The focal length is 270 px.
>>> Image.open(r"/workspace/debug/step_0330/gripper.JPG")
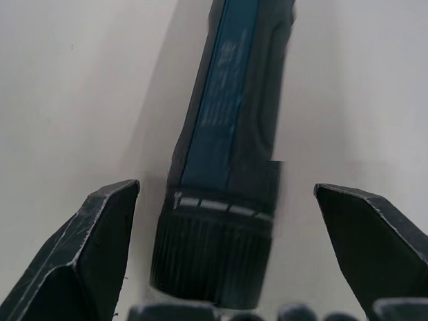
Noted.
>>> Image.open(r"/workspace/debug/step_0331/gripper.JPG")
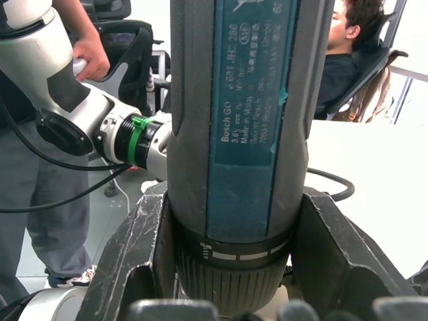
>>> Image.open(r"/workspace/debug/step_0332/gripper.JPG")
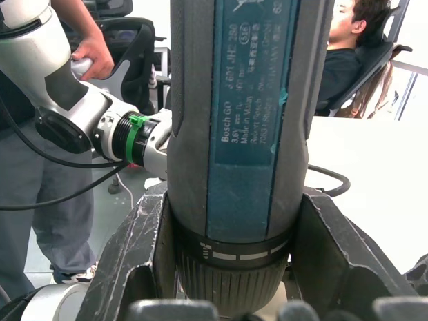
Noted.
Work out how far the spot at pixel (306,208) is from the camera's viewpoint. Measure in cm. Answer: 7.2
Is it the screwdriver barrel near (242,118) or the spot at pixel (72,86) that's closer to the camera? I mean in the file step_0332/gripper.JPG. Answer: screwdriver barrel near (242,118)
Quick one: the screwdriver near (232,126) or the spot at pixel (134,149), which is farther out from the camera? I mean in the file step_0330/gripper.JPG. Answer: spot at pixel (134,149)
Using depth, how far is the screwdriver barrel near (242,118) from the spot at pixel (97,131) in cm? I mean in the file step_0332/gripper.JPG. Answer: 26.0
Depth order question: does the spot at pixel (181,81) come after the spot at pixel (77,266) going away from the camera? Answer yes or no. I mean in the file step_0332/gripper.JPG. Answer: No.
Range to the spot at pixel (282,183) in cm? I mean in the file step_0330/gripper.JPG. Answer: 10.3
